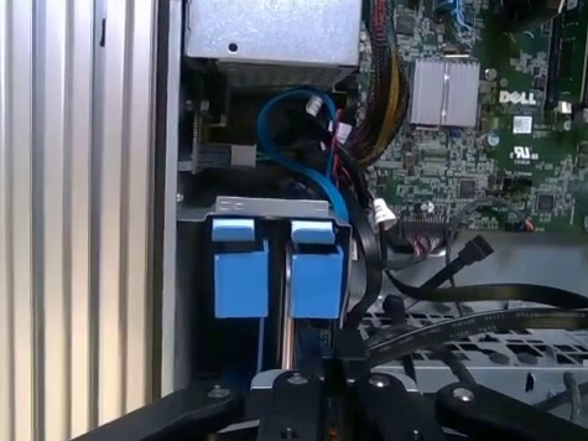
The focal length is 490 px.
Question: If you measured straight from the blue-framed disk carriers seen at 263,266 to the point at 183,348 with a ruler, what would you get?
[a] 309 millimetres
[b] 121 millimetres
[c] 193 millimetres
[d] 76 millimetres
Answer: d

Question: Estimate the distance between the camera and the blue-framed disk carriers seen at 263,266.
[a] 117 millimetres
[b] 192 millimetres
Answer: b

Question: How far would I have to move to get from the point at 484,354 to the point at 171,151 in a straight line?
[a] 803 millimetres
[b] 419 millimetres
[c] 1541 millimetres
[d] 218 millimetres
Answer: d

